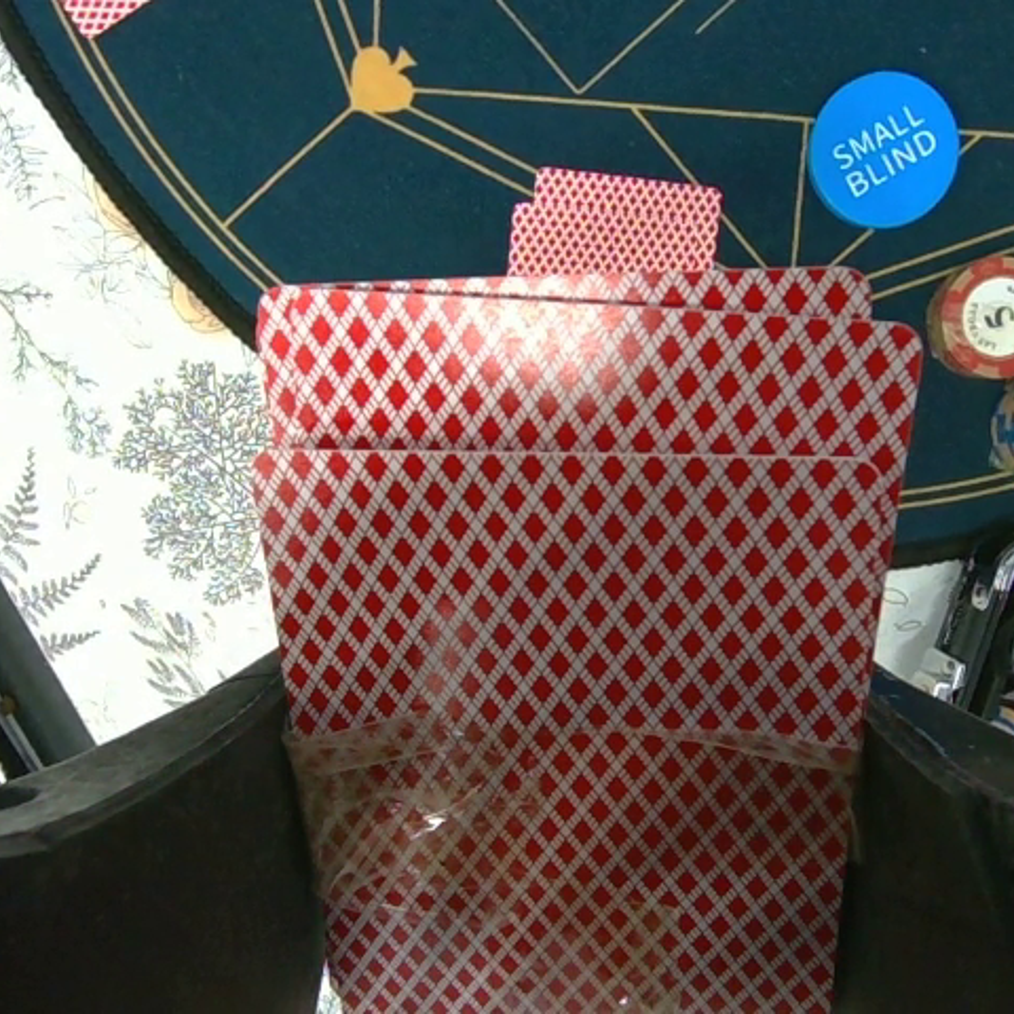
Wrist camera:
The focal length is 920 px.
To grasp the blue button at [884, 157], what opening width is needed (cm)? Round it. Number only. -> 5
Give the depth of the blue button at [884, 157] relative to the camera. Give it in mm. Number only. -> 303
